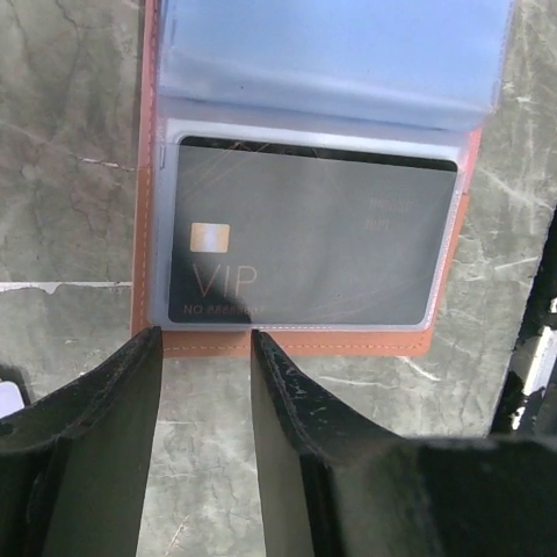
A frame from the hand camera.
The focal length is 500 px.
Prompt: Going by the picture alone, is the salmon-tan folding card holder located at (311, 122) up or down from the black card? Pick one.
A: up
B: down
Response: A

Prompt: The salmon-tan folding card holder located at (311, 122) left of the hand?
A: Yes
B: No
Response: B

Prompt: Looking at this photo, which direction (right or left) should the gripper shift to line up with the black card?
A: left
B: right
Response: B

